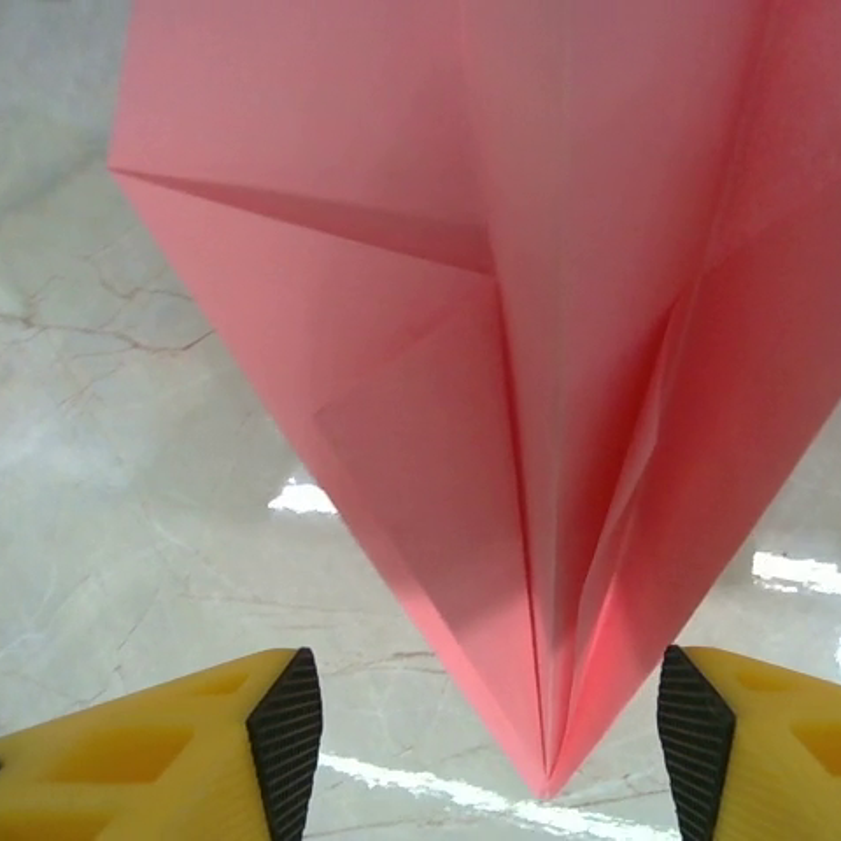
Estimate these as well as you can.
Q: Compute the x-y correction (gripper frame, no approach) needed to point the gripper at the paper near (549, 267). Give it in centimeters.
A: 0.9 centimeters to the right, then 4.8 centimeters up
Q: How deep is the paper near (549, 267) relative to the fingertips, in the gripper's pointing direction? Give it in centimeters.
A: About 3.3 centimeters
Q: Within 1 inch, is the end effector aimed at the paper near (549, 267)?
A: No
